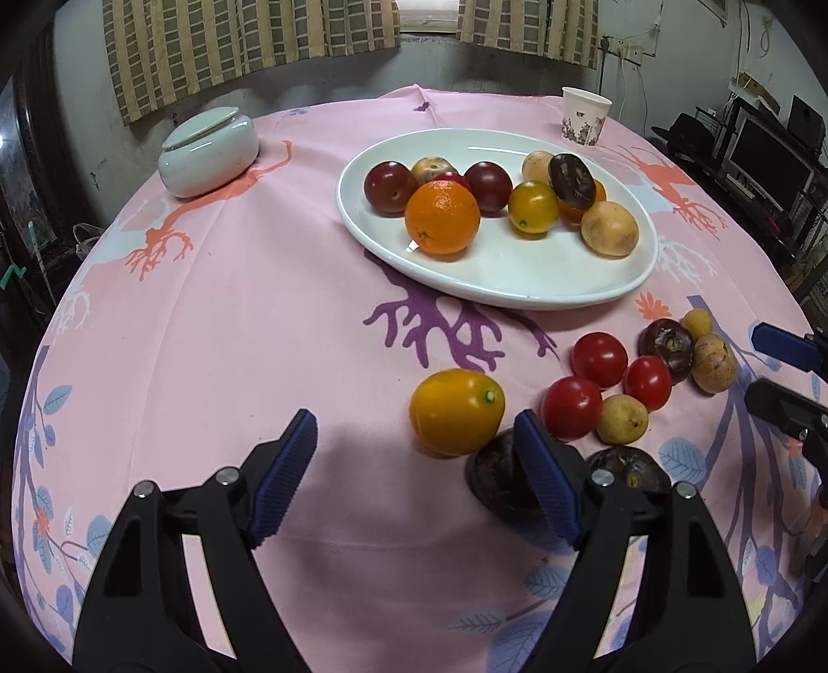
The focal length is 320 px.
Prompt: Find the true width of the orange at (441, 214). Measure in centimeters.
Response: 4.5 centimeters.

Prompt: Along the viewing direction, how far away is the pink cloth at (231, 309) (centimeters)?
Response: 18.3 centimeters.

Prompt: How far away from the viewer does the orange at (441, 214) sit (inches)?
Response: 6.8 inches.

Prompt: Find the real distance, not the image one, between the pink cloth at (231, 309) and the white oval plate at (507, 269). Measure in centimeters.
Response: 18.0 centimeters.

